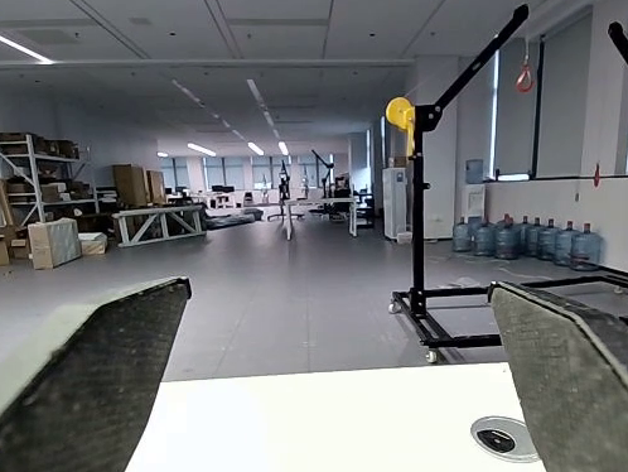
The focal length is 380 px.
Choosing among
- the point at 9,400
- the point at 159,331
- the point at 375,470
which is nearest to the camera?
the point at 9,400

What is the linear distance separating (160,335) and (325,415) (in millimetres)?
319

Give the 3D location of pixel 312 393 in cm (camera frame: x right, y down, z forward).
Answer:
(-0.2, 16.8, 40.1)

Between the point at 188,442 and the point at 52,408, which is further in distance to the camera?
the point at 188,442

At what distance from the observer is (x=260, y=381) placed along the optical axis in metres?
0.43

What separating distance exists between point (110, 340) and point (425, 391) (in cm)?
38.0

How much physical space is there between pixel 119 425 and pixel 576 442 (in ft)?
0.26

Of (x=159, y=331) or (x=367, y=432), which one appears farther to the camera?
(x=367, y=432)

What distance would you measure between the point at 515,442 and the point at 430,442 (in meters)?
0.07

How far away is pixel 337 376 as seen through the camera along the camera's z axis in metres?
0.43

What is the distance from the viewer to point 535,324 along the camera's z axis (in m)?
0.07

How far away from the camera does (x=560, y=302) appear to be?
0.07 metres

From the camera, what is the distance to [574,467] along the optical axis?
0.192 feet

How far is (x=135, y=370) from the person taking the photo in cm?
7.4

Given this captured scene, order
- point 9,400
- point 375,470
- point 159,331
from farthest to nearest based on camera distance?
point 375,470, point 159,331, point 9,400

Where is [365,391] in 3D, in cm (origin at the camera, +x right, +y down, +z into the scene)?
(5.4, 16.6, 39.5)

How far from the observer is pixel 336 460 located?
30.0 cm

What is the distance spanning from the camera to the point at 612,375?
0.168 feet

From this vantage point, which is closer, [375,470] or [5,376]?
[5,376]

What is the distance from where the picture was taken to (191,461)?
1.040ft

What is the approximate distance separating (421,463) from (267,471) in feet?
0.40

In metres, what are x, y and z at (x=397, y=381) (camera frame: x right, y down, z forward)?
(0.092, 0.161, 0.406)
